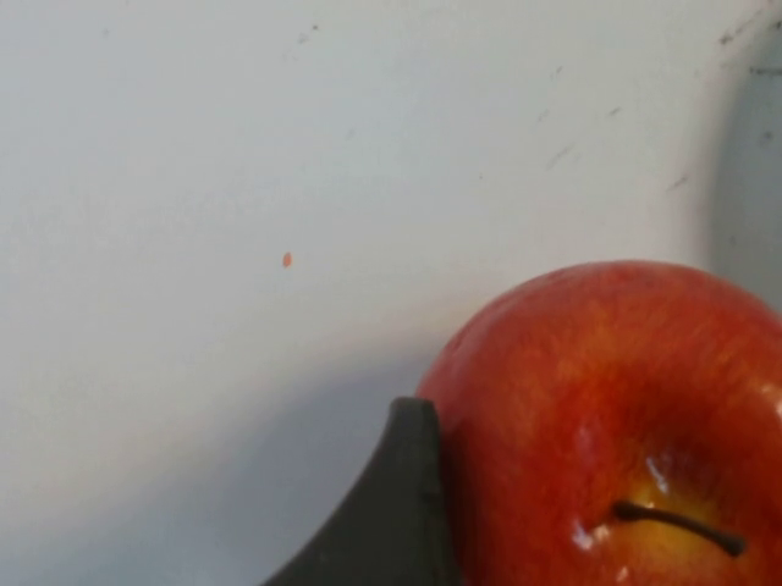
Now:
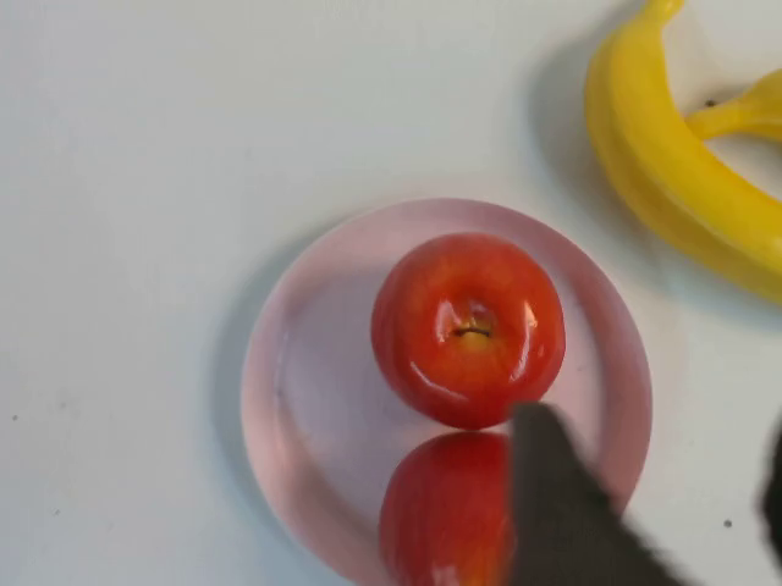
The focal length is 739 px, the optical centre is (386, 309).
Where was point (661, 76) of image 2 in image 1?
out of view
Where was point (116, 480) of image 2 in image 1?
out of view
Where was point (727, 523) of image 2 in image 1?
out of view
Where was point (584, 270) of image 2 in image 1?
out of view
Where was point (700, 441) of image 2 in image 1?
out of view
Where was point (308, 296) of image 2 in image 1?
out of view
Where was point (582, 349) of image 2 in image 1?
out of view
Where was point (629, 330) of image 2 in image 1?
out of view
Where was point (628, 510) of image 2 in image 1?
out of view
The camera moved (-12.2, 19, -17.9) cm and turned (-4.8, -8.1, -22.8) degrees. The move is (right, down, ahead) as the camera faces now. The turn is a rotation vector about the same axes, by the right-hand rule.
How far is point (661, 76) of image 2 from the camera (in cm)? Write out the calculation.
In image 1: out of view, so can't triangulate
Depth ≈ 31.3 cm
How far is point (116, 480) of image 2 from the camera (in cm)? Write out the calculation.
In image 1: out of view, so can't triangulate
Depth ≈ 36.8 cm
